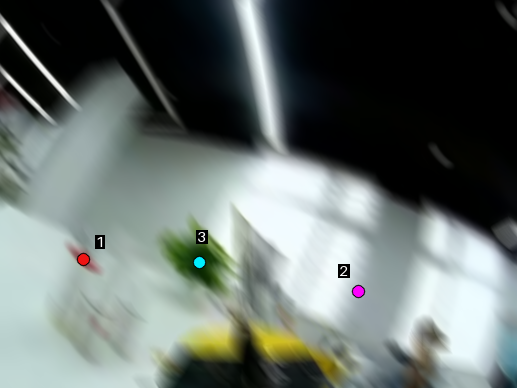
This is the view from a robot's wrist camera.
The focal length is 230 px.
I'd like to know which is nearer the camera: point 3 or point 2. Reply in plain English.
Looks like point 3.
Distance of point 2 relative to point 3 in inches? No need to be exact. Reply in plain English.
Somewhere around 76in.
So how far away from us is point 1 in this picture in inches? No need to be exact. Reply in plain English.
It's 10in away.
